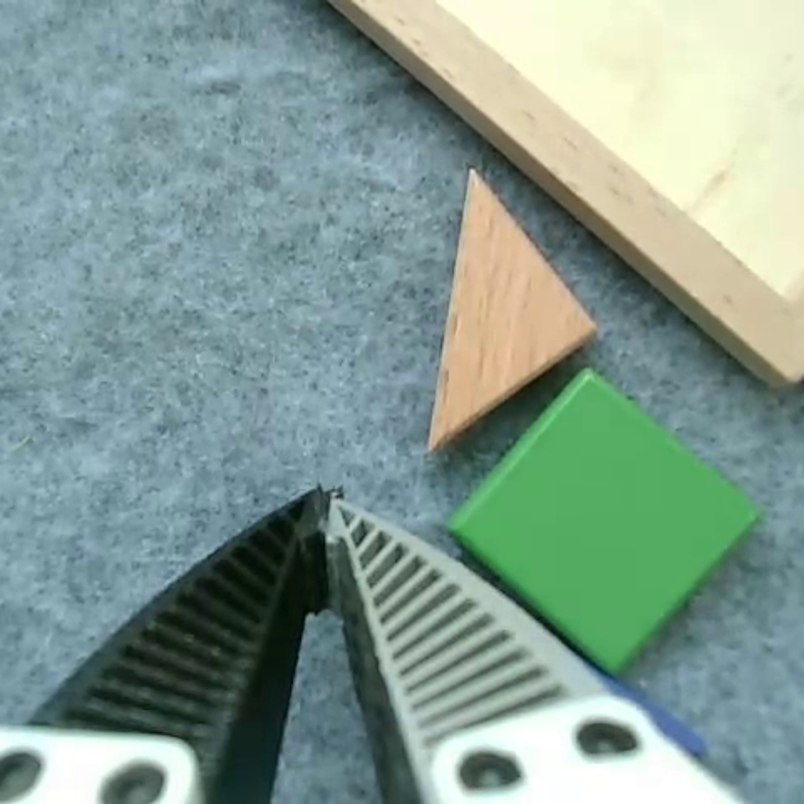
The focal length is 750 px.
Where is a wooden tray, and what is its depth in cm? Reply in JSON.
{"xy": [587, 168], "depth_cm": 12.4}
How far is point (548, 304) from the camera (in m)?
0.120
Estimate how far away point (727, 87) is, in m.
0.125
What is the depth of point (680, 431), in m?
0.125
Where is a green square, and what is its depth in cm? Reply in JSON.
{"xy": [603, 521], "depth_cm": 11.5}
